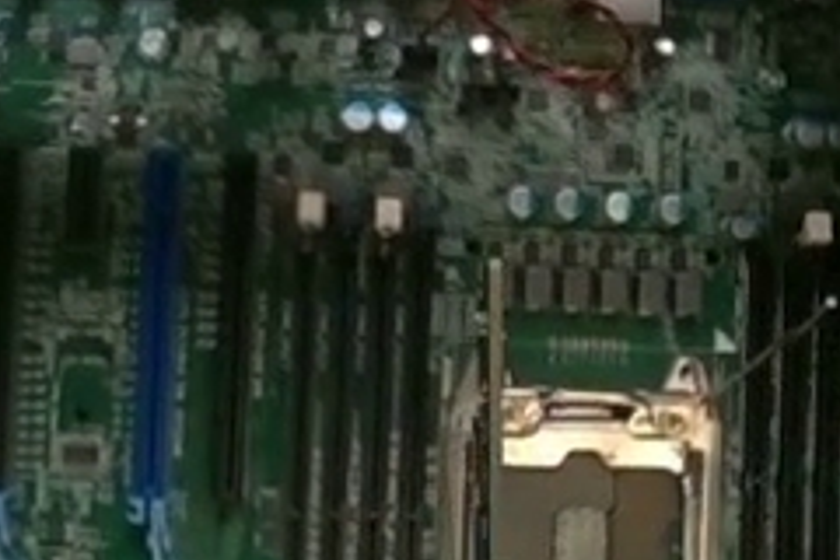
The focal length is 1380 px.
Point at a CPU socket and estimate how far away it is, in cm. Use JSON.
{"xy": [589, 558], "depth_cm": 37.4}
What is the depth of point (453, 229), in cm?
37.7
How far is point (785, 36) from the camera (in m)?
0.387
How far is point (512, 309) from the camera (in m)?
0.376
